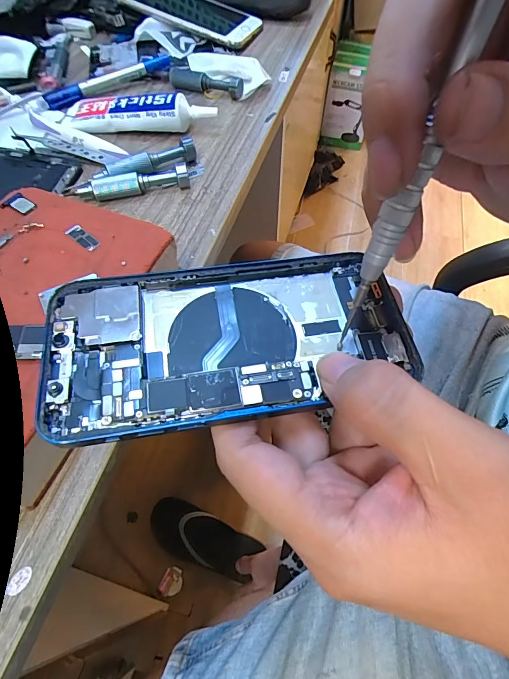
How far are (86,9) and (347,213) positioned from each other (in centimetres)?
102.9

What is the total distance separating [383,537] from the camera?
0.362 feet

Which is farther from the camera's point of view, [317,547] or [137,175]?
[137,175]

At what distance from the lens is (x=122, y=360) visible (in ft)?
0.485

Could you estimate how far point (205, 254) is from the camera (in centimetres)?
26.9

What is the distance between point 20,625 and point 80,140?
33.4 cm

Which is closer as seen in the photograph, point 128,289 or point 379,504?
point 379,504

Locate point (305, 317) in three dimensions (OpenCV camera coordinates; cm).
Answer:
(2.3, -1.0, 16.7)

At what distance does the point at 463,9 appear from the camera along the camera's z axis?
9.4 cm

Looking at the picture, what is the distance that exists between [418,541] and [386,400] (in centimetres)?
4.1

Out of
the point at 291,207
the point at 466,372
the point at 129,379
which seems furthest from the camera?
the point at 291,207

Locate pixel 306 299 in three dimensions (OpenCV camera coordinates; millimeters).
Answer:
(24, -18, 172)

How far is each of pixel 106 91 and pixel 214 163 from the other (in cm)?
15.9

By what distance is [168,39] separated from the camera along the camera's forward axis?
416 millimetres

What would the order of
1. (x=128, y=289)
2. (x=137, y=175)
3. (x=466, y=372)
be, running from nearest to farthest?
(x=128, y=289) < (x=137, y=175) < (x=466, y=372)

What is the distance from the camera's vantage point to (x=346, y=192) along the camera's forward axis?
139.5 centimetres

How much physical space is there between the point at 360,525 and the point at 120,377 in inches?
3.86

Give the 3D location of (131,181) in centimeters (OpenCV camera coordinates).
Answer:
(-9.5, -12.1, 29.1)

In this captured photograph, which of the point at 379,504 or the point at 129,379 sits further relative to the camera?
the point at 129,379

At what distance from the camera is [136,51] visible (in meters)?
0.413

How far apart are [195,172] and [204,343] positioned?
0.211m

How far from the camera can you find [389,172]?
109mm

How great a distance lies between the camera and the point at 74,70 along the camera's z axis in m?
0.409
